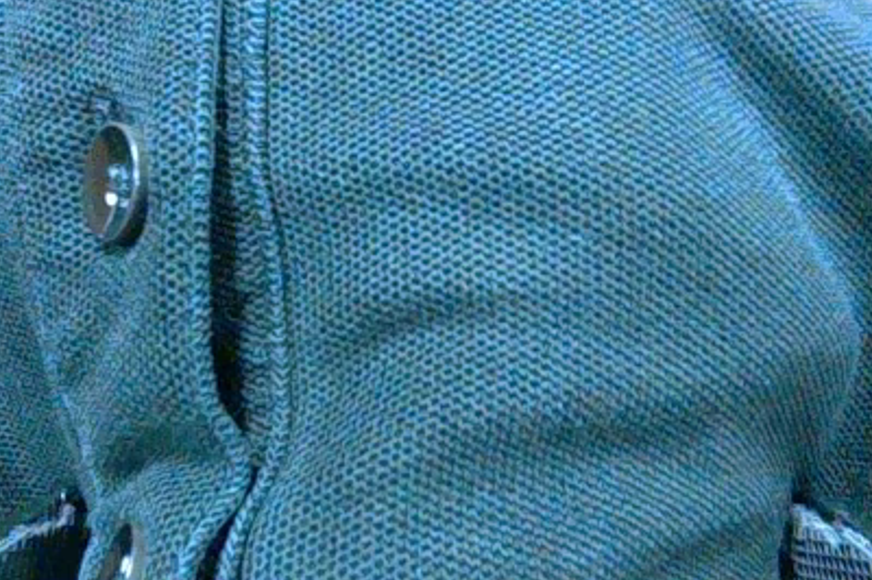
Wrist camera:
What move do the gripper fingers need, in their own frame, to reach the fabric located at column 611, row 264 (centimeters)? Reply in plain English. It needs 1.8 cm to the right, 4.2 cm up and 0.5 cm back.
